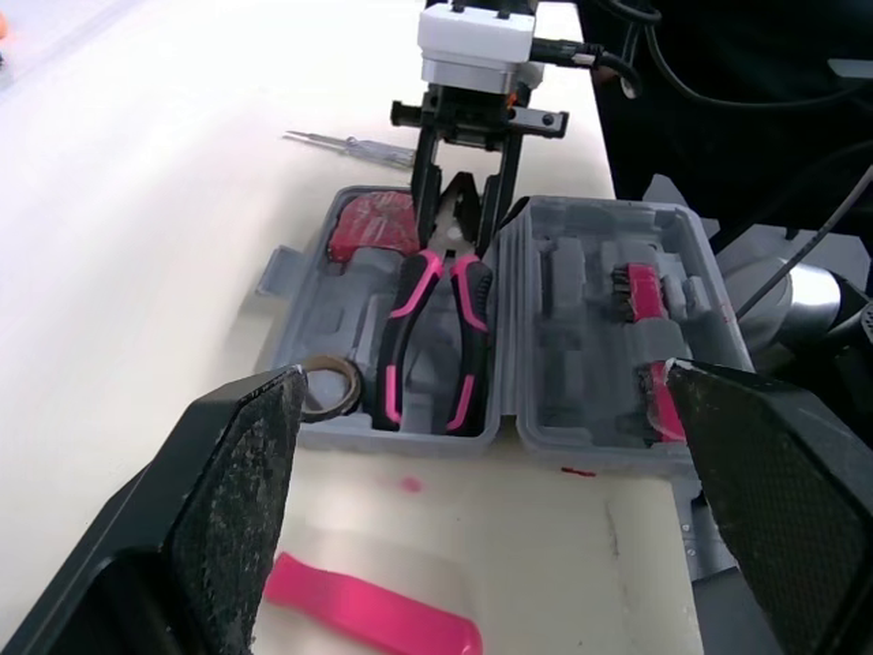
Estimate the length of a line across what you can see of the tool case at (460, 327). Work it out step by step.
Actual span ≈ 24.5 cm
Edge pixels: (286, 318), (744, 344)
Span in the image = √((744 − 286)² + (344 − 318)²) = 459 px
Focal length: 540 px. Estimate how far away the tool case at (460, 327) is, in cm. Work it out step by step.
Distance from the camera = focal length × actual span / span in the image = 540 × 24.5 / 459 = 28.8 cm
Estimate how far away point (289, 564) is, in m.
0.213
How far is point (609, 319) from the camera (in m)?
0.303
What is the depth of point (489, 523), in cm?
23.3
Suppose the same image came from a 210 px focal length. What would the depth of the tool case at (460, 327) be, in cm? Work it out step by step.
Distance from the camera = focal length × actual span / span in the image = 210 × 24.5 / 459 = 11.2 cm
